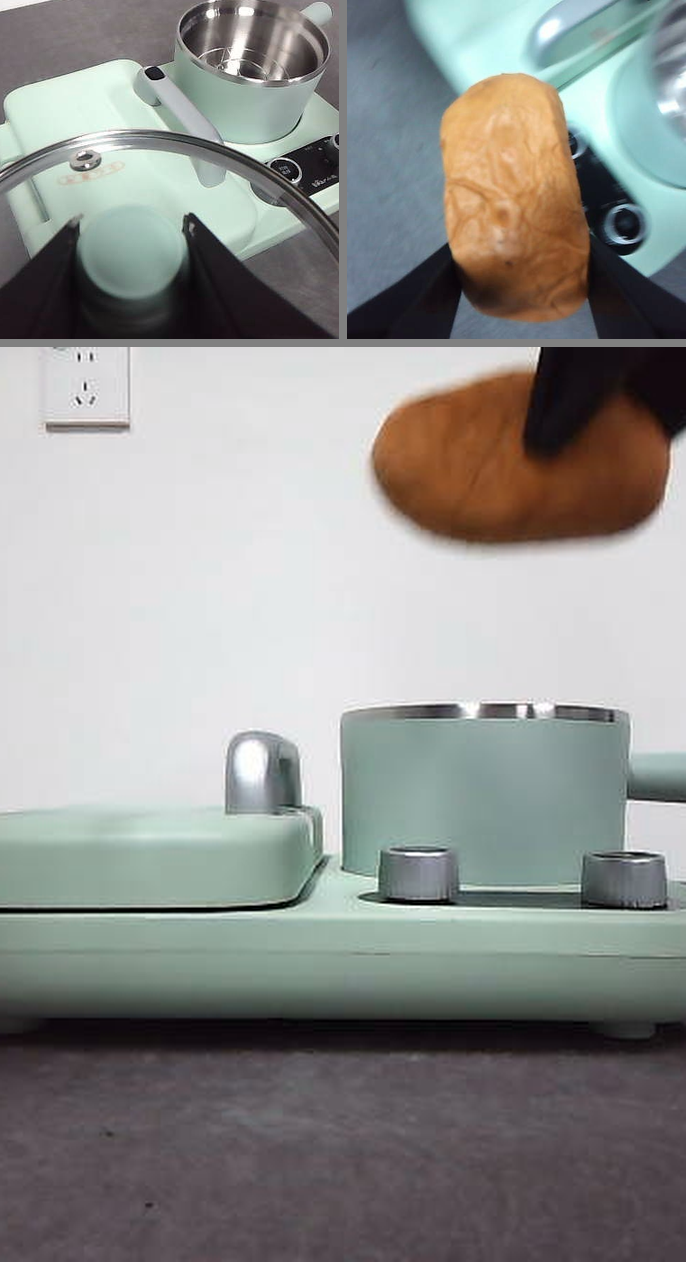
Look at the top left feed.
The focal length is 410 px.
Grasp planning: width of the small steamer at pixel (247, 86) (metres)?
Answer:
0.142 metres
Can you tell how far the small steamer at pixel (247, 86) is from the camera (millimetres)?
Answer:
378 millimetres
